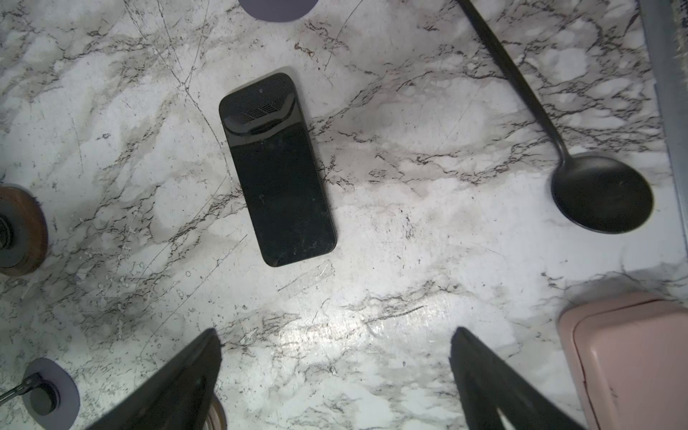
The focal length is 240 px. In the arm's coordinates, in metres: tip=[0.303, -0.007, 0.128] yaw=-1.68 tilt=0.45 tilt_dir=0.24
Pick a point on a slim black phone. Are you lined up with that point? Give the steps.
Slim black phone: pixel (261, 115)
Where the gripper would land: (352, 261)
Error right in the picture ≈ -0.076 m
Error up in the picture ≈ 0.116 m
Picture right, in the arm's axes = (cos(yaw), sin(yaw)) = (cos(-1.68), sin(-1.68)) = (-0.109, -0.994)
Picture up, in the arm's axes = (-sin(yaw), cos(yaw)) = (0.994, -0.109)
Move = error right × picture right + error up × picture up = -0.076 × (-0.109, -0.994) + 0.116 × (0.994, -0.109) = (0.124, 0.063) m
New position = tip + move = (0.303, -0.007) + (0.124, 0.063) = (0.427, 0.056) m
Length of the move = √(0.124² + 0.063²) = 0.139 m
Lined up (within 0.02 m)? 0.139 ≥ 0.02, so no
